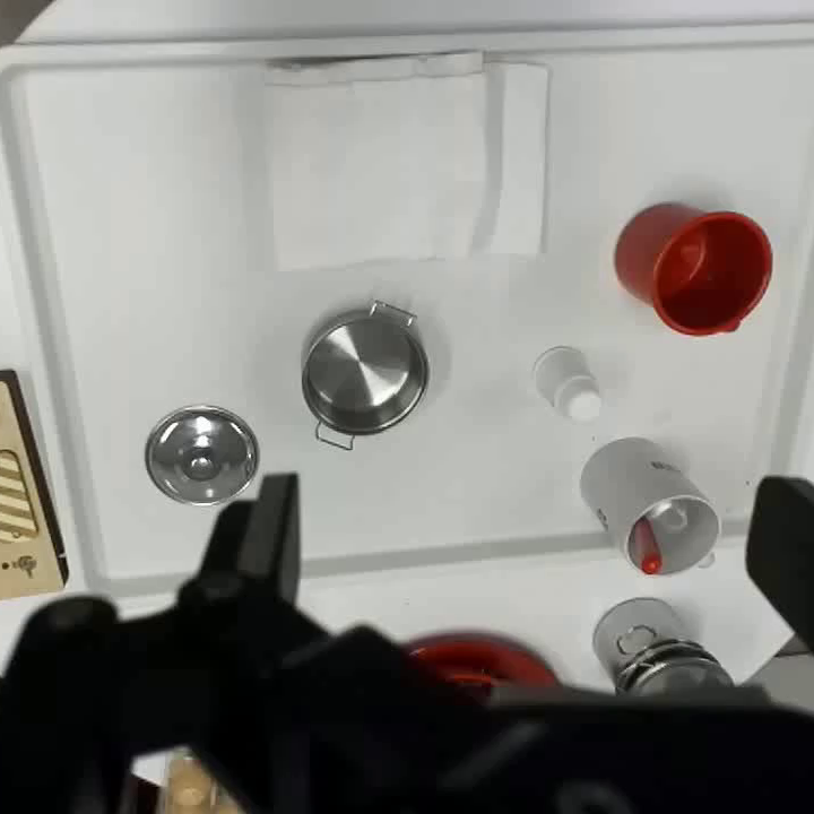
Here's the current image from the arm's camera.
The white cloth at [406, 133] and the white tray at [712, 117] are 0.24 meters apart.
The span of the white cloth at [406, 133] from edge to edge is 0.20 meters.
